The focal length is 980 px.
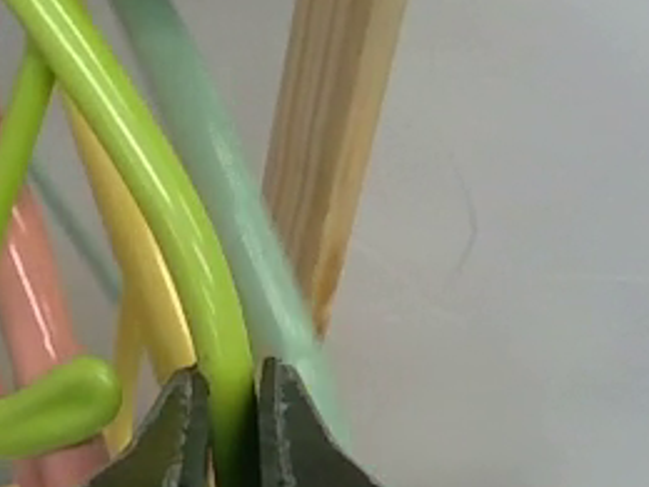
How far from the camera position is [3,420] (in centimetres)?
14.9

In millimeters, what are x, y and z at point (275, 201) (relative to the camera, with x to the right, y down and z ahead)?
(-21, -18, 420)

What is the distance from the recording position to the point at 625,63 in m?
0.508

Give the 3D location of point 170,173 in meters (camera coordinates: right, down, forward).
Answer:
(-0.022, -0.010, 0.136)

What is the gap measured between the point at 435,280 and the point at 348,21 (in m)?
0.252

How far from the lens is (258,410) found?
13.8cm

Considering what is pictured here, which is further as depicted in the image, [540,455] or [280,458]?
[540,455]

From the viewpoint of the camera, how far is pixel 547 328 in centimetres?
60.2

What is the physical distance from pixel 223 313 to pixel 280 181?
0.277 meters

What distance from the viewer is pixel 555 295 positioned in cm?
58.9

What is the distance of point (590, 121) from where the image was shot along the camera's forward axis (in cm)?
52.6

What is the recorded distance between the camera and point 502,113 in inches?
20.53

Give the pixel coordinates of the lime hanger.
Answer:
(88, 41)

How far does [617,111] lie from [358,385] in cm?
22.7

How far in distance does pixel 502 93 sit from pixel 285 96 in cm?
16.1

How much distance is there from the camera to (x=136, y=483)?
0.320ft

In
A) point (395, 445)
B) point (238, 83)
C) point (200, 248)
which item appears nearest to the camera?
point (200, 248)

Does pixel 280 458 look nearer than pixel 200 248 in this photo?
Yes
